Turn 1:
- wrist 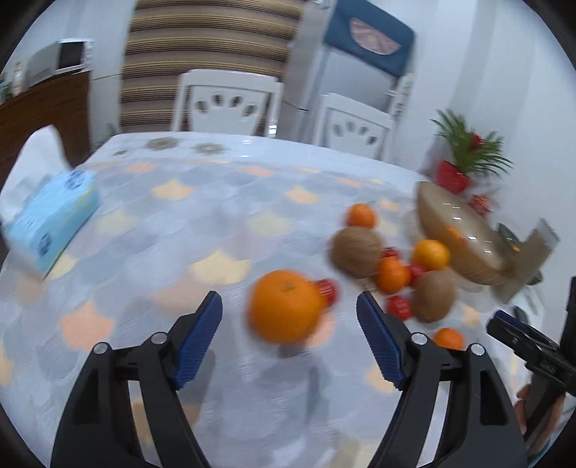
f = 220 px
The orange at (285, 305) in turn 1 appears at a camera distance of 0.138 m.
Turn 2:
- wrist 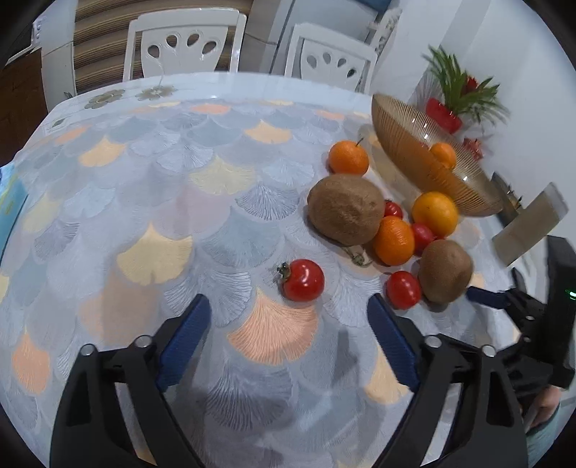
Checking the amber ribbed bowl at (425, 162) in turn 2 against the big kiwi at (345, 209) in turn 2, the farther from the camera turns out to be the amber ribbed bowl.
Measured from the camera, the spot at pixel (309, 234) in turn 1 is 0.275 m away.
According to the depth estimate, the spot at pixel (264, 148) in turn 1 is 0.493 m from the camera.
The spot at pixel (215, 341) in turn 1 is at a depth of 0.150 m.
